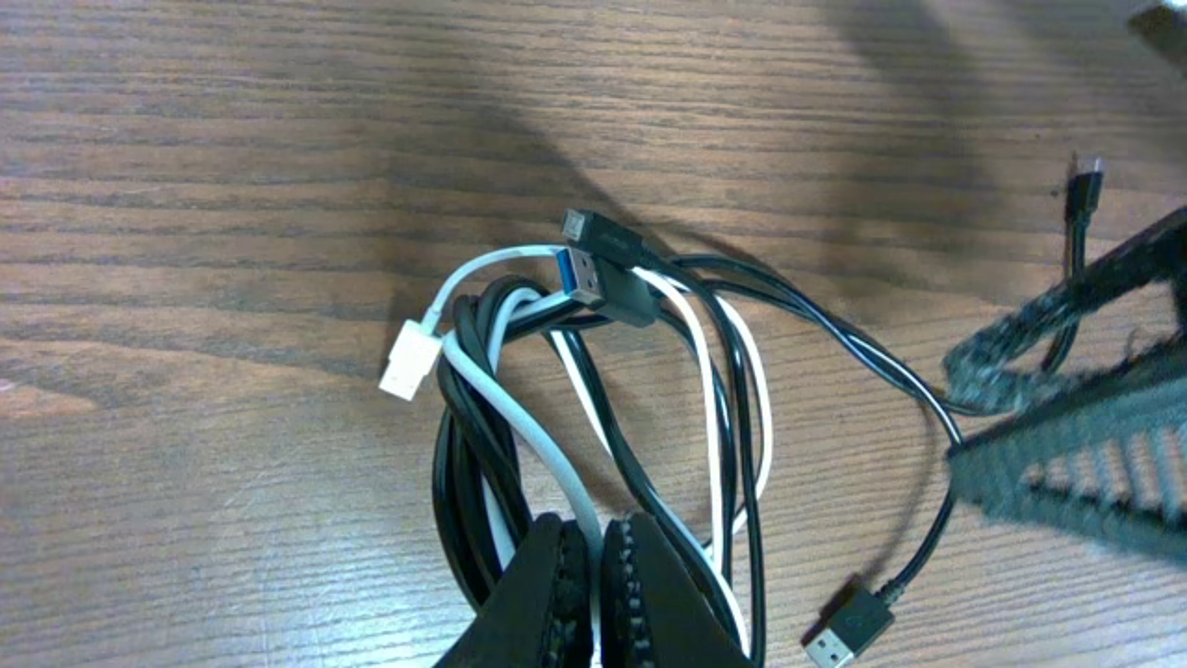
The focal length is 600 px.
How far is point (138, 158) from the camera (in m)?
0.195
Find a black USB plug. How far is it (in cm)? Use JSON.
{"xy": [863, 618], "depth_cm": 22.6}
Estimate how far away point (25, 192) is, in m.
0.186
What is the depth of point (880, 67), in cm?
26.7
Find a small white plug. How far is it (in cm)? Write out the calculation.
Location: (414, 353)
Opposite edges: (394, 394), (424, 332)
Size in the image = √((424 − 394)² + (394 − 332)²) = 69 px
True size ≈ 2.3 cm
Depth = focal length × true size ÷ size in the image = 600 × 2.3 ÷ 69 = 20.0 cm
